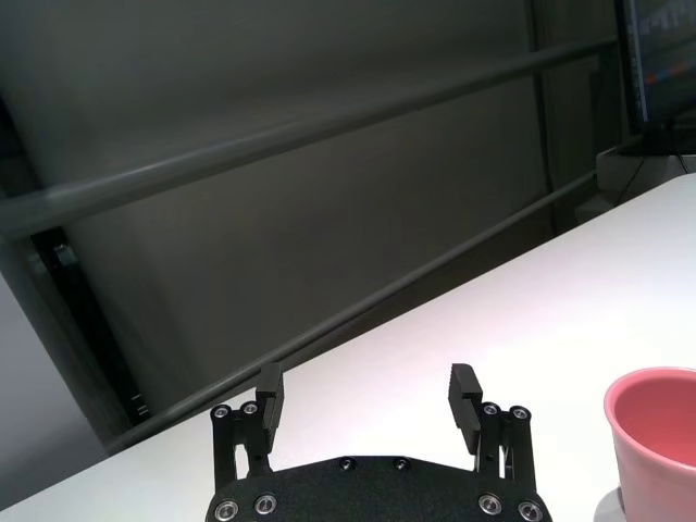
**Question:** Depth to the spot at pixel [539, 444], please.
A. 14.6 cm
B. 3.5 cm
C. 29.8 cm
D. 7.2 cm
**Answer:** C

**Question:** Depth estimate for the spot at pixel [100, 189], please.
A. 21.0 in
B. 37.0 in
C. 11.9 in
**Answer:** A

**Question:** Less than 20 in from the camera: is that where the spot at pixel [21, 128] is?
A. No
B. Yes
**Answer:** A

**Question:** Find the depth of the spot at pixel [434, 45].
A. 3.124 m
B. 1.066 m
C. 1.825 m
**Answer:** B

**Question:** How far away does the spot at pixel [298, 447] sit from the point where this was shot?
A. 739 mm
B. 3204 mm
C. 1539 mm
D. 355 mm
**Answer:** D

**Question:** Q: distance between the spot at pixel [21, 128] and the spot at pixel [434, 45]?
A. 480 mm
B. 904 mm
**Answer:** B

